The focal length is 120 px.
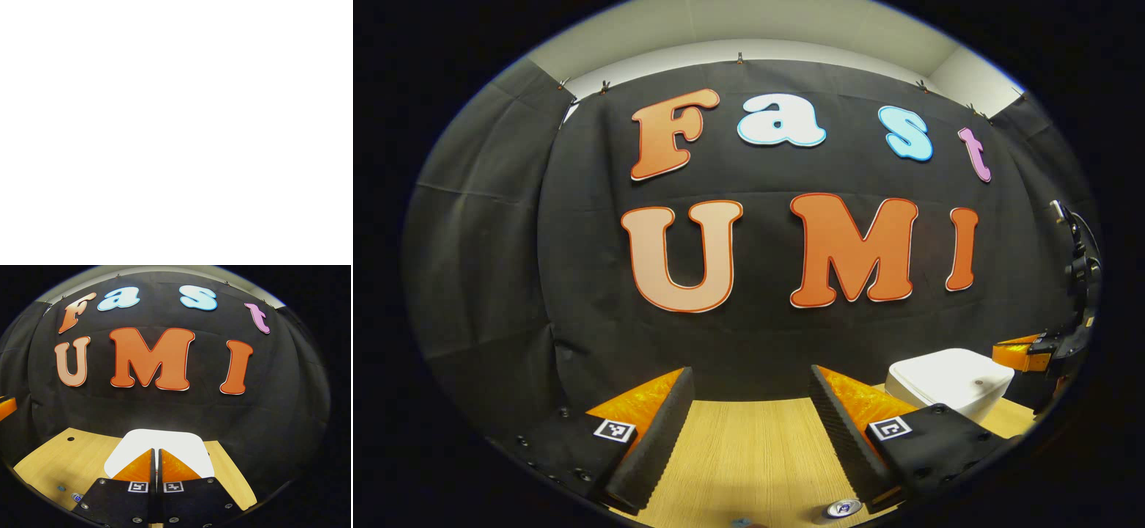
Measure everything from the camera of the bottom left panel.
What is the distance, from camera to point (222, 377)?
0.49 m

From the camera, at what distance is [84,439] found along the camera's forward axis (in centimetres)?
45.0

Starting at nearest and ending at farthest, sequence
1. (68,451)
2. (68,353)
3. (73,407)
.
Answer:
(68,451) < (68,353) < (73,407)

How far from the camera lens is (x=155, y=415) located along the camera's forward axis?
0.52 meters

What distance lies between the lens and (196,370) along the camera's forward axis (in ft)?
1.55

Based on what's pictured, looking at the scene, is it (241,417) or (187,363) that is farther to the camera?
(241,417)

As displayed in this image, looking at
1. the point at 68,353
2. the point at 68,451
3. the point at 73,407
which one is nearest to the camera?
the point at 68,451

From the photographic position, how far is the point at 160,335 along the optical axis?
41.8 centimetres

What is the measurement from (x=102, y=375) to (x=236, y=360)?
615 millimetres

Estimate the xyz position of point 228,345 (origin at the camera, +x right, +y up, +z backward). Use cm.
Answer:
(25.1, 25.9, -44.8)

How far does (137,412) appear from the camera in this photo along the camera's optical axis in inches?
20.04

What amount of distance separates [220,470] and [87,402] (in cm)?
74.1

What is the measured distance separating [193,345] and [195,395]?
9.52 inches

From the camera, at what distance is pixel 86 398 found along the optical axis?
18.26 inches

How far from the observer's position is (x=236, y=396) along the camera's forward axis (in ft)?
1.72

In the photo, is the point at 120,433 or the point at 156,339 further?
the point at 120,433

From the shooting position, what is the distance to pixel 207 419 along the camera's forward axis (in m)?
0.55

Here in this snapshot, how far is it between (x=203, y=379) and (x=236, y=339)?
0.30m

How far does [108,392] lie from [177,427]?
0.38m

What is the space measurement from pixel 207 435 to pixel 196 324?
0.62m

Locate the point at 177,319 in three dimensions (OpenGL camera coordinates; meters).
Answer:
(0.026, 0.378, -0.409)

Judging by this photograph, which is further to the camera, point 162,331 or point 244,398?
point 244,398

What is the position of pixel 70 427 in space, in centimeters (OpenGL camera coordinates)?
(-67.8, -23.8, -50.5)
